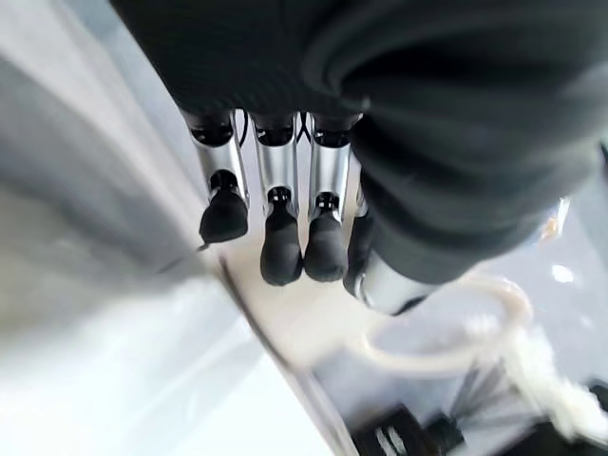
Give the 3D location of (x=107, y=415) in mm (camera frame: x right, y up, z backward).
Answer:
(-61, -51, -89)

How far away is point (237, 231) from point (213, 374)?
5.8 centimetres

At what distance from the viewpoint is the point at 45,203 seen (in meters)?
0.117

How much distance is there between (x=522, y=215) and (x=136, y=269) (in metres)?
0.134

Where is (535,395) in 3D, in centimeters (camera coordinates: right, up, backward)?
(16.3, -11.0, -21.8)

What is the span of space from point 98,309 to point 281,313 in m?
0.081

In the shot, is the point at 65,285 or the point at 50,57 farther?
the point at 50,57

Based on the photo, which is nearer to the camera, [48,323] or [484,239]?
[484,239]

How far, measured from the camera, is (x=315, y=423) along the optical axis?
0.132 meters

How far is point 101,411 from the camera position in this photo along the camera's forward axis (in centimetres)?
8.8

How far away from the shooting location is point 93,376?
92mm

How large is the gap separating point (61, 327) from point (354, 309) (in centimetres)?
12.7

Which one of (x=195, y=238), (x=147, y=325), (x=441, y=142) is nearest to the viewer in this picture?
(x=441, y=142)

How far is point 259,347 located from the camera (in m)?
0.143

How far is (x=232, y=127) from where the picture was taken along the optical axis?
110 millimetres

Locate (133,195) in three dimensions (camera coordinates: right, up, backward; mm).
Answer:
(-90, 25, -151)

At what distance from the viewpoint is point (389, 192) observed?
0.234ft

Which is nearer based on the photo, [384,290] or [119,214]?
[384,290]

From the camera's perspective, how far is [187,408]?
0.106 meters

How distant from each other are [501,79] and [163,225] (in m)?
0.151

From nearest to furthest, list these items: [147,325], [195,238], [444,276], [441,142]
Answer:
[441,142] < [444,276] < [147,325] < [195,238]

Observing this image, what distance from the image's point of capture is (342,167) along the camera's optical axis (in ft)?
0.403

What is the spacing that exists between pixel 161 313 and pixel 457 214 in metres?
0.113
